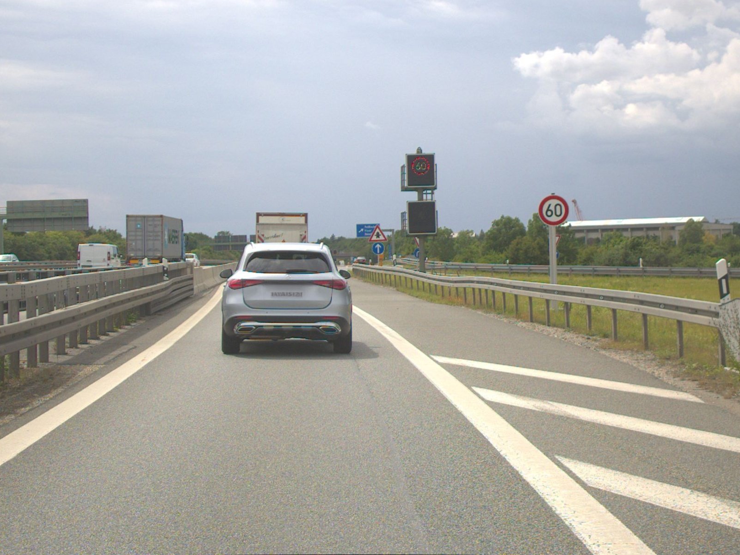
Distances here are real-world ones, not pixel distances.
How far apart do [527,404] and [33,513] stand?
24.3 ft

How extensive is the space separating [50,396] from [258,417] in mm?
3657

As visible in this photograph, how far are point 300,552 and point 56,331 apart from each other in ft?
37.0

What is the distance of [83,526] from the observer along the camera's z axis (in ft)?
28.8

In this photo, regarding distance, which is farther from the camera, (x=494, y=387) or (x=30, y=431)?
(x=494, y=387)

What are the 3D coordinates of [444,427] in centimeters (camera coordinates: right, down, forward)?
(65, 129, 1382)

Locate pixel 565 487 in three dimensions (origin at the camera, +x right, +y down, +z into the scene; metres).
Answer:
(1.27, 1.35, 10.27)

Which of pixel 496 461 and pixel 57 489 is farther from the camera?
pixel 496 461

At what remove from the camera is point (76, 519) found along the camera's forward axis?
9135 millimetres

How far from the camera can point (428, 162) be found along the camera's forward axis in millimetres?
76230

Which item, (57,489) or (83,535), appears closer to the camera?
(83,535)

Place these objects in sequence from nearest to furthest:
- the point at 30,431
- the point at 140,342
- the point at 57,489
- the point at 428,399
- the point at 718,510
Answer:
the point at 718,510 < the point at 57,489 < the point at 30,431 < the point at 428,399 < the point at 140,342

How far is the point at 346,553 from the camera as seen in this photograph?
7.90 m

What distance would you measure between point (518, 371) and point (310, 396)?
3.98m

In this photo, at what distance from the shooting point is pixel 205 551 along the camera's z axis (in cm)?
817

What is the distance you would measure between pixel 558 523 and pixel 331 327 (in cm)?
1271

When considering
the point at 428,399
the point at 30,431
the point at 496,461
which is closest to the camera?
the point at 496,461

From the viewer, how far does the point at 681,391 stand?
17.6 metres

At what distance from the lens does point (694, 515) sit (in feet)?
30.3

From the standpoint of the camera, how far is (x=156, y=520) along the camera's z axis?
902 centimetres

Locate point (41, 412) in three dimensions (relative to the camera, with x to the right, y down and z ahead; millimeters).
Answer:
(-3222, 1314, 15485)

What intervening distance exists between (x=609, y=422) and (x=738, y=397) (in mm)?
3007

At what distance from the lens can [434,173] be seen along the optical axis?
76329mm
